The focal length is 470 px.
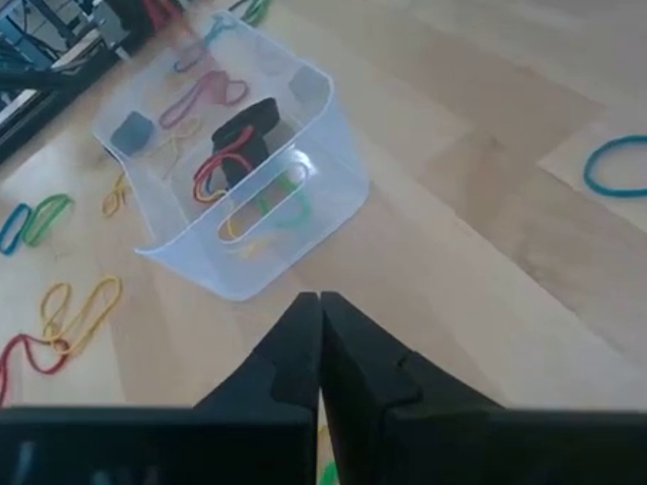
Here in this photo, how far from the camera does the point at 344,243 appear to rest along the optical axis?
28.4cm

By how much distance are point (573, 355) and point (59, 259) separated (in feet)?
1.333

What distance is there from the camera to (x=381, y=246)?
27.2 cm

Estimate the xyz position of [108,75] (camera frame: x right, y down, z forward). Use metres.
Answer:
(-0.285, -0.222, 0.587)

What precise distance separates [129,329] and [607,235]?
11.49 inches

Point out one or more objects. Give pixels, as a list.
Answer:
- clear plastic bin [245, 262]

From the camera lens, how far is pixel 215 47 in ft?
1.611

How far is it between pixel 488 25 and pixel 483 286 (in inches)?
7.80

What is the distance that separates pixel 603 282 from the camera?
0.707ft

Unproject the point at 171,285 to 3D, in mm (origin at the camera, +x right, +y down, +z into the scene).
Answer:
(-111, 31, 328)

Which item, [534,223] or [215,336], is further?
[215,336]

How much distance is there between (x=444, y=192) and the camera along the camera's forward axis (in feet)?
0.899

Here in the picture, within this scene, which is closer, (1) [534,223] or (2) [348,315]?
(2) [348,315]

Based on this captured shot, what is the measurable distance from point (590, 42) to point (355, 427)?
29.7 cm

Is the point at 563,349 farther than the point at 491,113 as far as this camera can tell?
No

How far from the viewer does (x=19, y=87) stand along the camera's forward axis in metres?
0.562

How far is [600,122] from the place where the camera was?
0.845ft

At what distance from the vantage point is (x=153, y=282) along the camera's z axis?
0.336m
